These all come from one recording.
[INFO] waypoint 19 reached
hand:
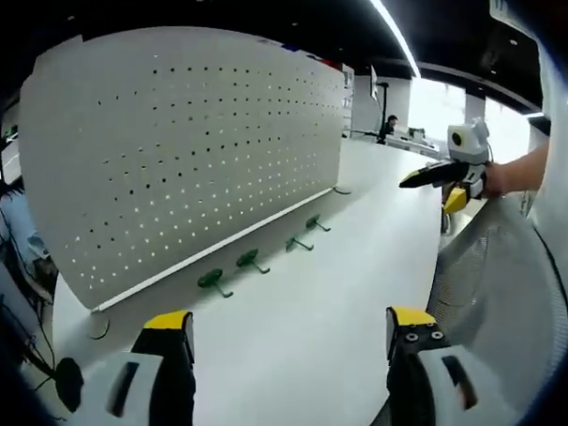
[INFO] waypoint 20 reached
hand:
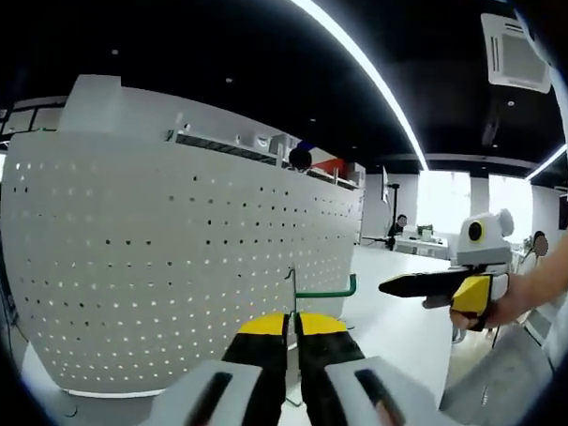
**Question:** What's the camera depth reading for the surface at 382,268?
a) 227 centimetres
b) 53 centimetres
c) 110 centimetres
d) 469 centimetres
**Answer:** c) 110 centimetres

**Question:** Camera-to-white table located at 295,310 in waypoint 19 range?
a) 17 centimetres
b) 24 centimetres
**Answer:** b) 24 centimetres

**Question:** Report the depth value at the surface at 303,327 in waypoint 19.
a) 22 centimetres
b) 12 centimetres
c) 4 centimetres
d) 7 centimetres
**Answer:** a) 22 centimetres

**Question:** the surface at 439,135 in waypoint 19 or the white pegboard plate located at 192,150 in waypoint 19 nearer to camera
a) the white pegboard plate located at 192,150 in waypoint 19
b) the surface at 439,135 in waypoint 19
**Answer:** a) the white pegboard plate located at 192,150 in waypoint 19

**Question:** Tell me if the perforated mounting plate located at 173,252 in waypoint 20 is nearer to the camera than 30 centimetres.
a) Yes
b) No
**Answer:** a) Yes

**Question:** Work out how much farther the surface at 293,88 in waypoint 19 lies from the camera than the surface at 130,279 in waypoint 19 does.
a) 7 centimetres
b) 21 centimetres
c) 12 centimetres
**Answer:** c) 12 centimetres

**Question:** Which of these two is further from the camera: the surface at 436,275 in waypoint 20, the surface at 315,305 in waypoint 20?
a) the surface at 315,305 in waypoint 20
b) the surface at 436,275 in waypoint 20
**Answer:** a) the surface at 315,305 in waypoint 20

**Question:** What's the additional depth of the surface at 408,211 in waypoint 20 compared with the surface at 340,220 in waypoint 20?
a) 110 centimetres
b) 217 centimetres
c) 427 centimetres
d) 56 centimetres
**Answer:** c) 427 centimetres

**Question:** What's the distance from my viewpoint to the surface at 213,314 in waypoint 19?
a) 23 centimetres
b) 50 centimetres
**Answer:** a) 23 centimetres

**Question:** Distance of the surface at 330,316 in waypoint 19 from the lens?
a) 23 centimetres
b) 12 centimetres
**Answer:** a) 23 centimetres

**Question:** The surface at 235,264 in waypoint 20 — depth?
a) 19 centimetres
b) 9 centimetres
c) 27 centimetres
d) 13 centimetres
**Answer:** c) 27 centimetres

